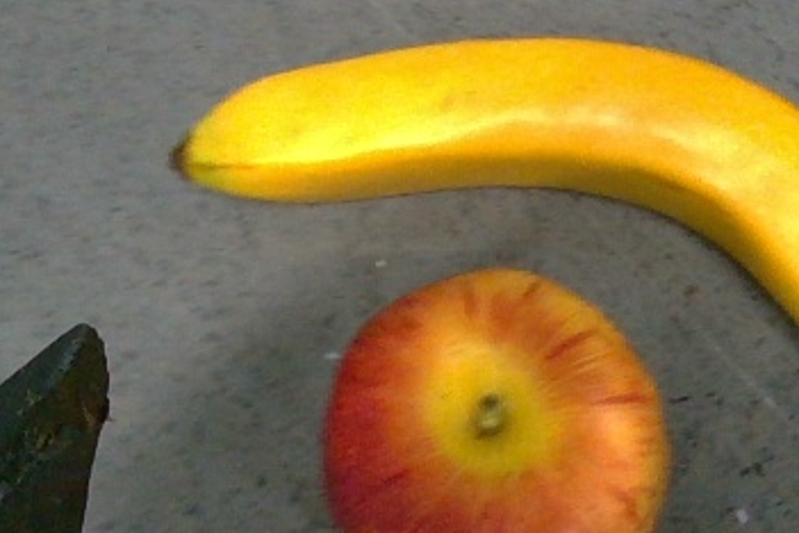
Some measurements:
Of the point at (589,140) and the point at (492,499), the point at (589,140) is lower.
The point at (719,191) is 3.1 centimetres above the work surface.
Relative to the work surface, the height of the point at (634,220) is 0.0 centimetres.
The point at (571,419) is 6.6 centimetres above the work surface.
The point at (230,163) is 2.8 centimetres above the work surface.
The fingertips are 12.4 centimetres off the work surface.
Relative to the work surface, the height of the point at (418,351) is 6.5 centimetres.
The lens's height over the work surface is 22.3 centimetres.
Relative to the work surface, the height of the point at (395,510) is 6.4 centimetres.
